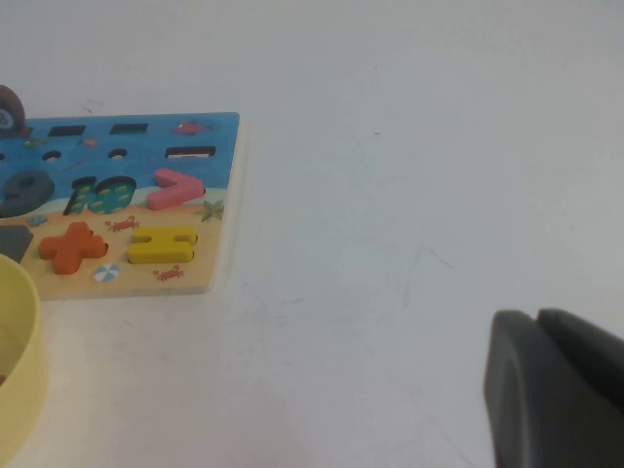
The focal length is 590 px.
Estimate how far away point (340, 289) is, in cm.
30.7
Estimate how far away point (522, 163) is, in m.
0.383
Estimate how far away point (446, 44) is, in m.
0.522
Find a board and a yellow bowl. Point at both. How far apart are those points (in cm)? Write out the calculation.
Board: pixel (215, 136), depth ≈ 41.9 cm
Yellow bowl: pixel (16, 370), depth ≈ 21.9 cm
Offset in the image plane ≈ 13.0 cm
Depth offset = 41.9 − 21.9 = 20.0 cm
Distance = √(offset in the image plane² + depth offset²) = √(13.0² + 20.0²) = 23.9 cm
